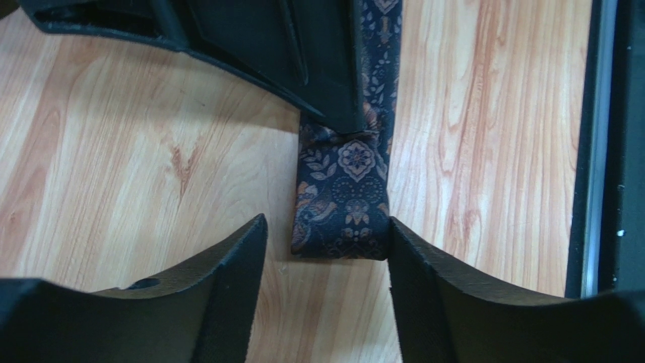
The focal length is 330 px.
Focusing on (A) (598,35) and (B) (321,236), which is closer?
(B) (321,236)

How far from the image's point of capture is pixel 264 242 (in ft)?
0.466

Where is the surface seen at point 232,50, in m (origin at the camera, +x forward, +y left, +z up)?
(0.120, 0.035, 0.049)

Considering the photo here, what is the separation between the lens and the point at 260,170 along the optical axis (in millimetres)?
158

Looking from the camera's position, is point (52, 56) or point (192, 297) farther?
point (52, 56)

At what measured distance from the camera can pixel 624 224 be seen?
0.581 ft

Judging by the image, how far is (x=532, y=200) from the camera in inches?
6.83

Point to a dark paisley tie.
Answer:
[344, 196]

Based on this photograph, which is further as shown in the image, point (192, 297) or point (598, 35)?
point (598, 35)

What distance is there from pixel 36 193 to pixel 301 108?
0.125 meters

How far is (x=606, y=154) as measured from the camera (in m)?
0.184

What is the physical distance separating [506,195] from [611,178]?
0.220 feet

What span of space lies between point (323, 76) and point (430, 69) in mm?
77

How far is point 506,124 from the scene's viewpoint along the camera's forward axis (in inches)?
6.99

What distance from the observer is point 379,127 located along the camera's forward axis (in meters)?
0.152

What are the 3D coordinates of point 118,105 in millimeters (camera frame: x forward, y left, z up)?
(154, 99, 38)

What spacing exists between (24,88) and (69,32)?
0.081 meters

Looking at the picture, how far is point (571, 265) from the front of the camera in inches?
6.78
